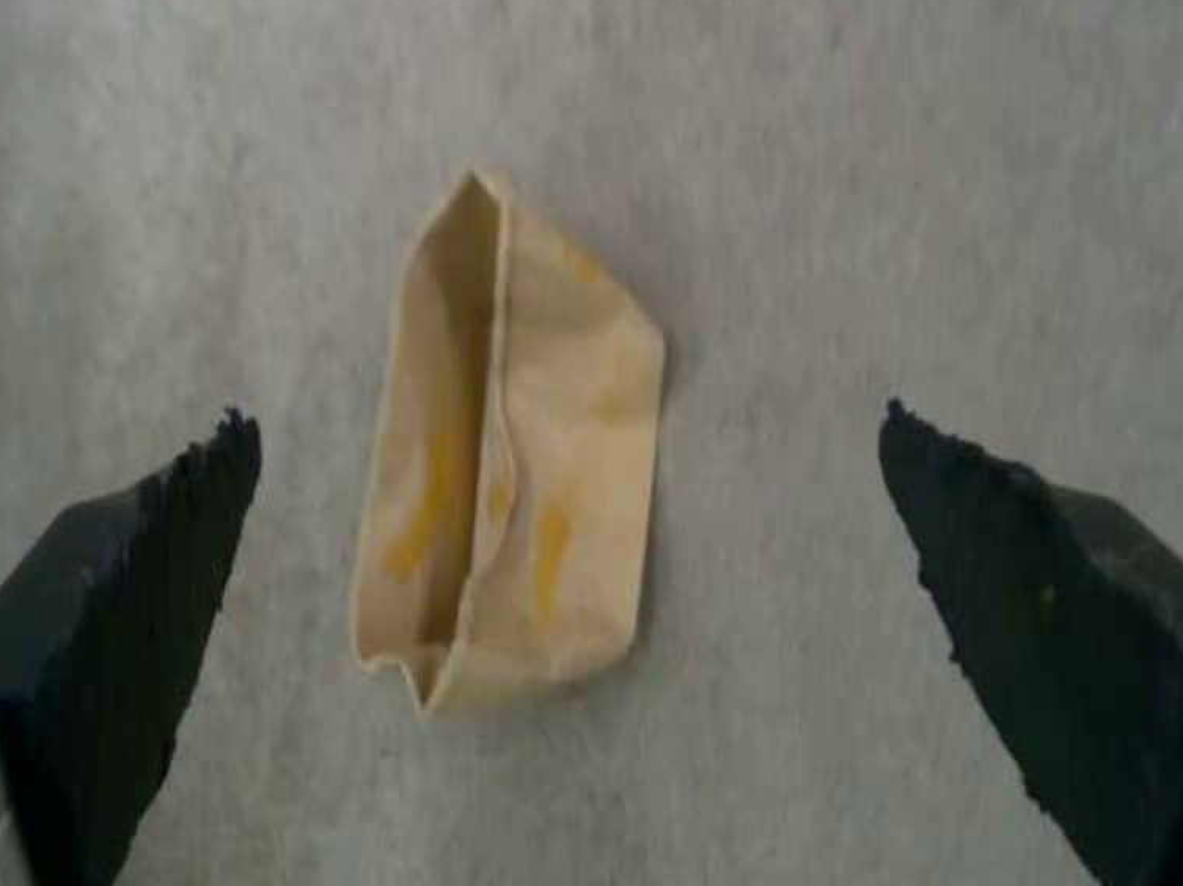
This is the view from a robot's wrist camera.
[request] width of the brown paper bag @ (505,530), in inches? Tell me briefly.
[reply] The real width of the brown paper bag @ (505,530) is roughly 4.7 inches.
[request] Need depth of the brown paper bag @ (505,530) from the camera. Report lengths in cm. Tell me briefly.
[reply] The estimated depth of the brown paper bag @ (505,530) from the camera is 34.6 centimetres.
